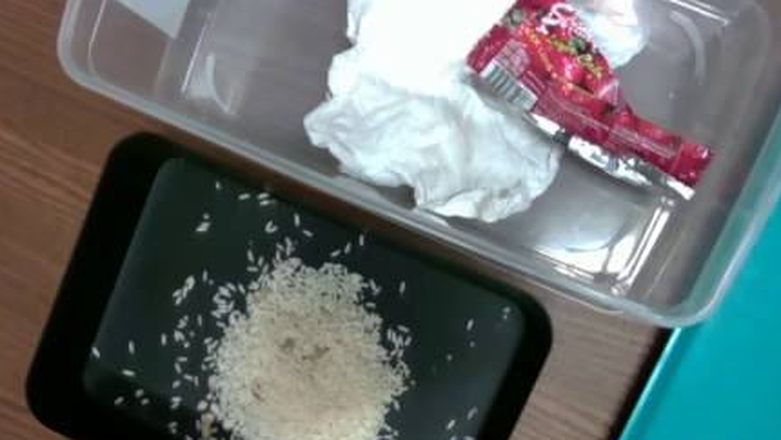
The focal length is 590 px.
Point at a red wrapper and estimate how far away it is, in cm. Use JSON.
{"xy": [538, 59], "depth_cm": 31.3}
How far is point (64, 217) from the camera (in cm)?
38.6
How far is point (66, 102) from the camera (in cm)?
38.3
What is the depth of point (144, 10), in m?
0.310
